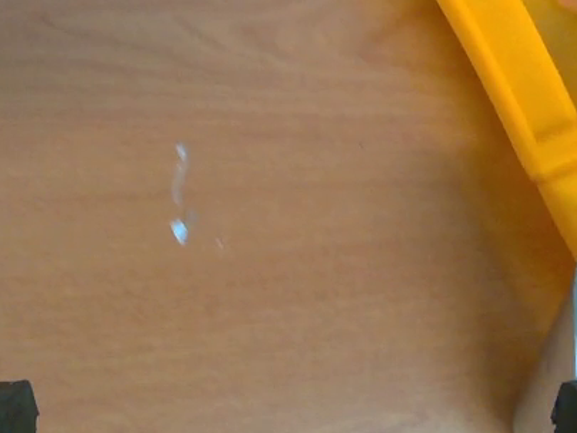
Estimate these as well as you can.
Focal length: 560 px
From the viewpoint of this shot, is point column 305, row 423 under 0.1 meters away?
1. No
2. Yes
1. No
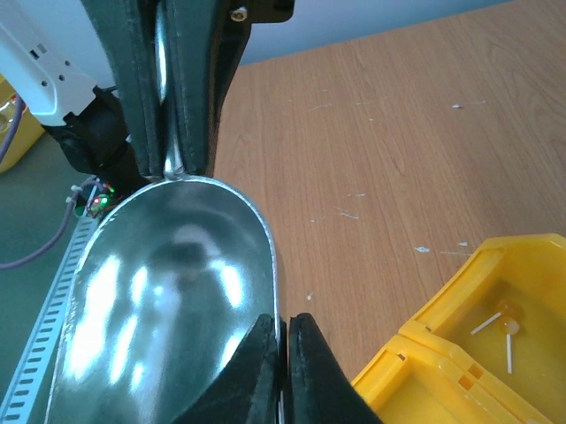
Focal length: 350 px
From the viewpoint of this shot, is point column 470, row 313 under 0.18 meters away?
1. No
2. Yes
1. No
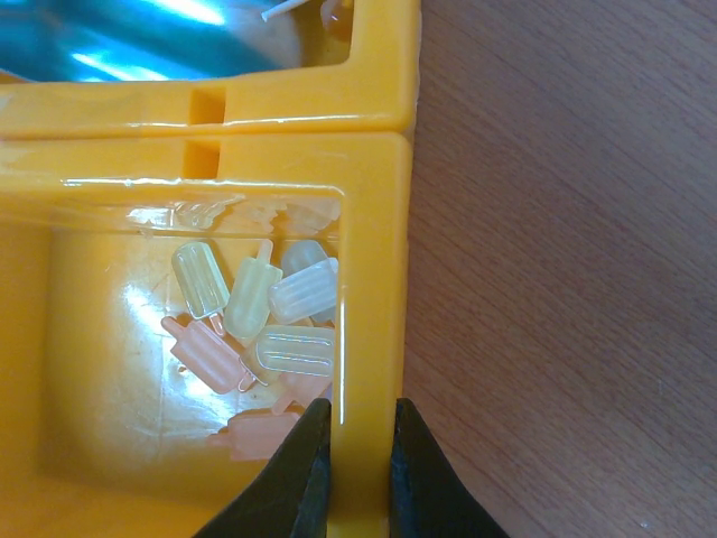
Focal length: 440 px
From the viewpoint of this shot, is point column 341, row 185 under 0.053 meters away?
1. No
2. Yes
1. No
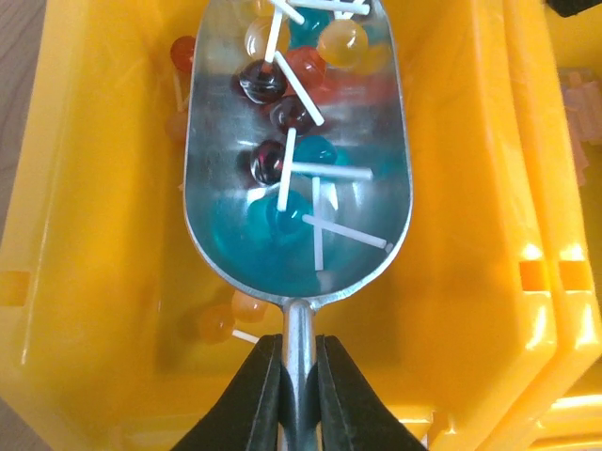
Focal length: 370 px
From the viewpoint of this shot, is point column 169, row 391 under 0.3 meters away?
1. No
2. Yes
2. Yes
